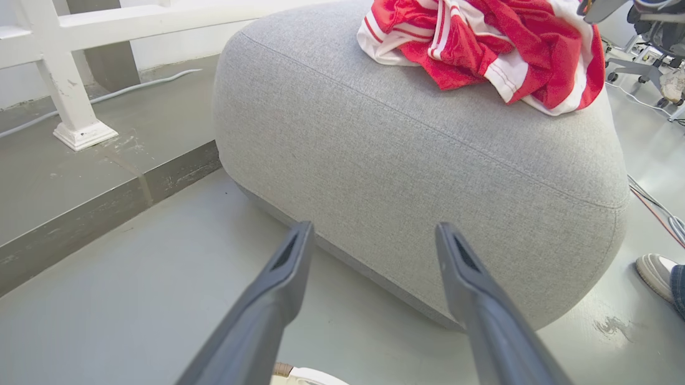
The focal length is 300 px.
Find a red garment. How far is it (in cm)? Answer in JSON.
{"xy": [523, 44], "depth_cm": 31.6}
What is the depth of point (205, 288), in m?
0.46
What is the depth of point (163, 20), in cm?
52.0
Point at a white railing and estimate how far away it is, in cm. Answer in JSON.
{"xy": [46, 36], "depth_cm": 39.2}
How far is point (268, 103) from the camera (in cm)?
36.4
